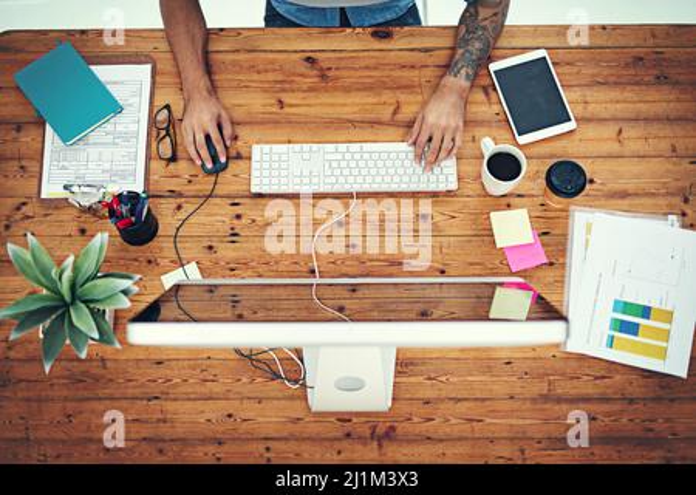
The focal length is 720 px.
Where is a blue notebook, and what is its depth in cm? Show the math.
Position in the image: (67, 93)
Opposite edges: (31, 62), (99, 124)
Span in pixels = √((99 − 31)² + (124 − 62)²) = 92 px
True span ≈ 19.1 cm
Depth = focal length × true span ÷ span in pixels = 720 × 19.1 ÷ 92 = 149.5 cm
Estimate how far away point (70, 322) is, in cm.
119.7
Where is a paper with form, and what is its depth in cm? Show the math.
Position in the image: (105, 141)
Opposite edges: (64, 197), (150, 65)
Span in pixels = √((150 − 64)² + (197 − 65)²) = 158 px
True span ≈ 32.5 cm
Depth = focal length × true span ÷ span in pixels = 720 × 32.5 ÷ 158 = 148.1 cm
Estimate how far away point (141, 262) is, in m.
1.440
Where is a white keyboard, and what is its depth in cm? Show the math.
Position in the image: (345, 169)
Opposite edges: (252, 166), (455, 172)
Span in pixels = √((455 − 252)² + (172 − 166)²) = 203 px
True span ≈ 41.0 cm
Depth = focal length × true span ÷ span in pixels = 720 × 41.0 ÷ 203 = 145.4 cm
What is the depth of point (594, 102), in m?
1.513
